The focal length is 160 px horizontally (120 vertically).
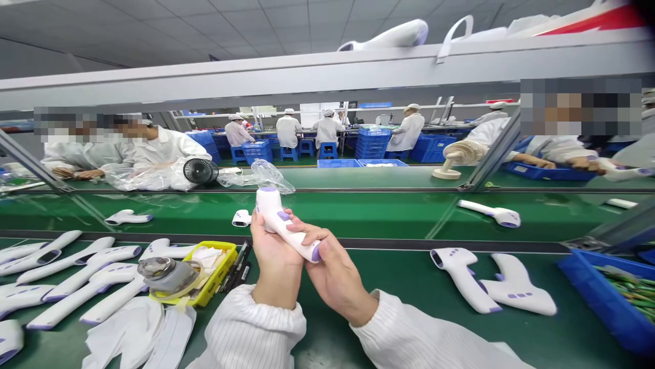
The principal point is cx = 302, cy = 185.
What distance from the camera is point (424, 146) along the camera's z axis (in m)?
3.469

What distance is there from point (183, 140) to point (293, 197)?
1.096 metres

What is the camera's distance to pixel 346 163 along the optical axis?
5.952ft

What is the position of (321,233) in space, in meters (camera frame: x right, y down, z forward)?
(0.024, 0.081, 0.203)

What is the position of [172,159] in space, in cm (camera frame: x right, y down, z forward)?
(-102.8, -26.9, 126.6)

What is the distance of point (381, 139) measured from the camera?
10.211 ft

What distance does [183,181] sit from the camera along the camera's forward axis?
31.20 inches

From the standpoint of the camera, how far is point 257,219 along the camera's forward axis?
245 millimetres

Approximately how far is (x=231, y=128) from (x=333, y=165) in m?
2.527

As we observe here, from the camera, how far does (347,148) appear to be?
4585 mm

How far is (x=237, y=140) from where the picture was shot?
3.366 meters

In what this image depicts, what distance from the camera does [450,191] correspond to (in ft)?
2.401

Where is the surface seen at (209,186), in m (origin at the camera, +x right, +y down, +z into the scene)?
(-0.534, 0.011, 0.924)

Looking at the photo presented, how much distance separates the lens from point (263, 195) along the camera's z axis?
0.248 metres
